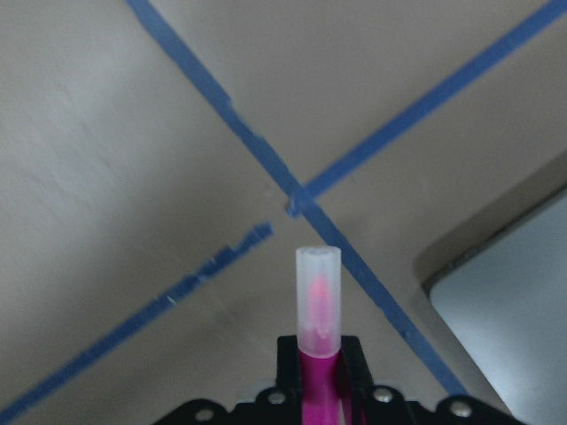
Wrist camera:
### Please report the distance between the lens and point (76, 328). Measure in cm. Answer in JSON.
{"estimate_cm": 23.7}

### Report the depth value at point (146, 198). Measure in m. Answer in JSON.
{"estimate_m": 0.220}

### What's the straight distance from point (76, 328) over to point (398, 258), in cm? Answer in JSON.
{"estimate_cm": 19.0}

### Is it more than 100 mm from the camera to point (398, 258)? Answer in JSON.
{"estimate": true}

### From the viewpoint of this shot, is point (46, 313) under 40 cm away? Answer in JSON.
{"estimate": true}

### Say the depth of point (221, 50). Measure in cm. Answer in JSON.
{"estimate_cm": 20.4}

